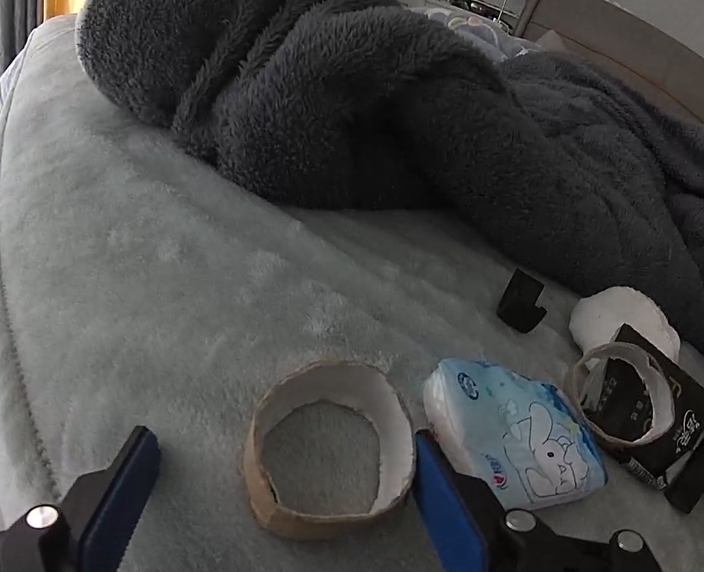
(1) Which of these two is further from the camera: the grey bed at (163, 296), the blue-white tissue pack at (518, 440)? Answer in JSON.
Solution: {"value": "grey bed"}
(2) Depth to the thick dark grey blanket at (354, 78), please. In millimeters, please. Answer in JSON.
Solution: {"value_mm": 184}
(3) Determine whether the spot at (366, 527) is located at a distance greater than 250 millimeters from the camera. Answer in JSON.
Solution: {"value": false}
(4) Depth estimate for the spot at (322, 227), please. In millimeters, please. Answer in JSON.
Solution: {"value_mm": 227}
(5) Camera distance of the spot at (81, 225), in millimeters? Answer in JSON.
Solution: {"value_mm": 171}
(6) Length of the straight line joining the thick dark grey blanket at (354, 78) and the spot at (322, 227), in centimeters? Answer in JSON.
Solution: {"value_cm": 8.3}
